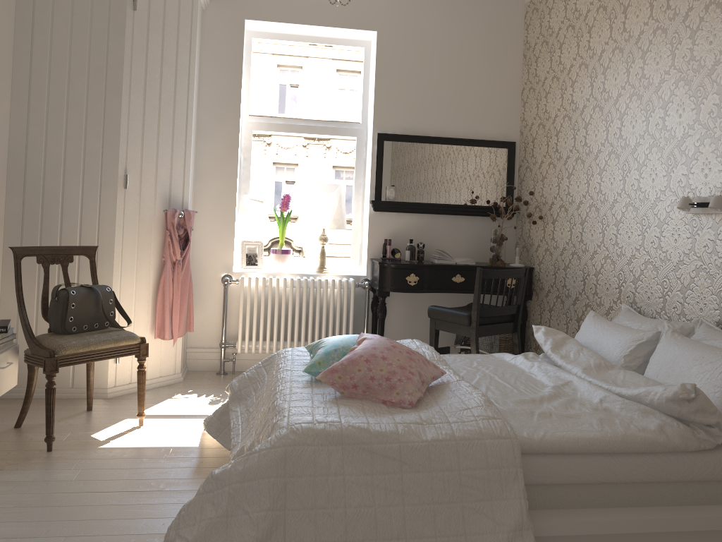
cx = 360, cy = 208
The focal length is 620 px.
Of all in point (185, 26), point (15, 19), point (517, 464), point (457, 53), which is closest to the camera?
point (517, 464)

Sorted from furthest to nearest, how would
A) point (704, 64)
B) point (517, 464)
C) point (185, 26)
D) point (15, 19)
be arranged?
1. point (185, 26)
2. point (15, 19)
3. point (704, 64)
4. point (517, 464)

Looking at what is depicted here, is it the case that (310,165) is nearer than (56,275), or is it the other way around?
(56,275)

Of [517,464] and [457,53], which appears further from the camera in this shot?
[457,53]

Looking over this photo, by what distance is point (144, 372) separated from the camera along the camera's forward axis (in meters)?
3.19

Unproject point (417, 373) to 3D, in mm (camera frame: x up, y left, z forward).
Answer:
(-560, -190, 2107)

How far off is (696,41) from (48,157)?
3.43 meters

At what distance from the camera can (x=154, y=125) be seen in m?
3.83

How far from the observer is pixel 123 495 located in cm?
241

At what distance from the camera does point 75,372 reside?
360 centimetres

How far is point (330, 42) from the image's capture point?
4.76 metres

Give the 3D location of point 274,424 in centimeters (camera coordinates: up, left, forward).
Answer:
(-66, 26, 189)

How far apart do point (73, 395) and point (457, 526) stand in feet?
8.87

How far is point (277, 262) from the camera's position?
446cm

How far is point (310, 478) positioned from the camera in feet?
5.58

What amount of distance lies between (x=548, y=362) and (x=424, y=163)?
2.03 metres

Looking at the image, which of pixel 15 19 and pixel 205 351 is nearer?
pixel 15 19

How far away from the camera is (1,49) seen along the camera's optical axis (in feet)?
11.2

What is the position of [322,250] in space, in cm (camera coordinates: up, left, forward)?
(-31, 28, 454)

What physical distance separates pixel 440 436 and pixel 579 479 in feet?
1.54

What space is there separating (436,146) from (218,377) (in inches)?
88.2

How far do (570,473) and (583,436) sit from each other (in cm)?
12

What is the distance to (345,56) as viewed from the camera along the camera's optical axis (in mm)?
4795
